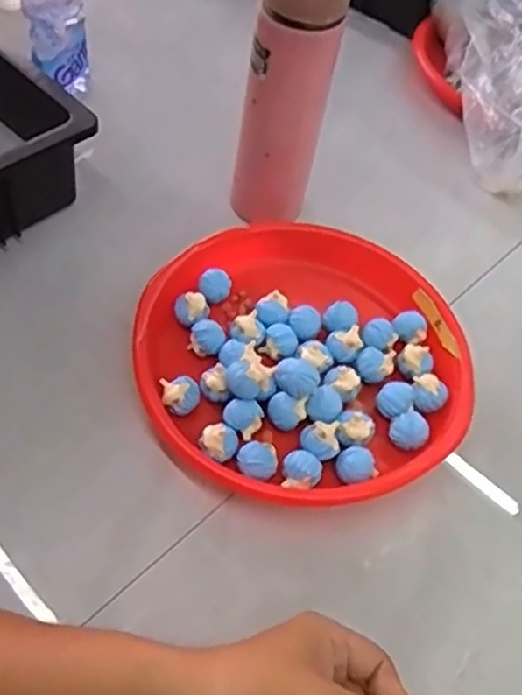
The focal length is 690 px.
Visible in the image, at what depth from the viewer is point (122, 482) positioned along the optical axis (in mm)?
477

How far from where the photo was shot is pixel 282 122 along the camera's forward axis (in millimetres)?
556

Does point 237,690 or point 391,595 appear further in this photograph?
point 391,595

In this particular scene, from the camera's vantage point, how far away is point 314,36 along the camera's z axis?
501mm

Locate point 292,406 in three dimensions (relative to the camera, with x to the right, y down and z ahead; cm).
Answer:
(2.3, 4.3, 50.6)

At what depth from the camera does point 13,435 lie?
1.599 ft

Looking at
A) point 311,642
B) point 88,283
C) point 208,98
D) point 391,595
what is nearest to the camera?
point 311,642

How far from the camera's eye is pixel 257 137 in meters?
0.568

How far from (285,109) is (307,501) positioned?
30.2 centimetres

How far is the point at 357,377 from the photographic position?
52.6 centimetres

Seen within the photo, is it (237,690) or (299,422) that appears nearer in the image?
(237,690)

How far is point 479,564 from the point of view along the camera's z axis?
18.89 inches

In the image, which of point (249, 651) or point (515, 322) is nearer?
point (249, 651)

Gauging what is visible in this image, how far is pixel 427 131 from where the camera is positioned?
73.6cm

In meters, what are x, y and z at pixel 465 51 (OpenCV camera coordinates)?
(0.211, -0.307, 0.737)

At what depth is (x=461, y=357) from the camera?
0.546 m

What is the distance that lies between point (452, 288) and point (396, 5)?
426 millimetres

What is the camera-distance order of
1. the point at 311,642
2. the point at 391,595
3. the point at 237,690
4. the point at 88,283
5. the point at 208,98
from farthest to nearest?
the point at 208,98, the point at 88,283, the point at 391,595, the point at 311,642, the point at 237,690

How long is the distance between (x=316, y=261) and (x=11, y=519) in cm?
31.8

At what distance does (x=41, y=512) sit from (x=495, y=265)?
452 millimetres

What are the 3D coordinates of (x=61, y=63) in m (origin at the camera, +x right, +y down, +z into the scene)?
(-0.194, -0.277, 0.663)

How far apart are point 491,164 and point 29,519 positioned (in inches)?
20.91

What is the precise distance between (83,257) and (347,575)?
339 mm
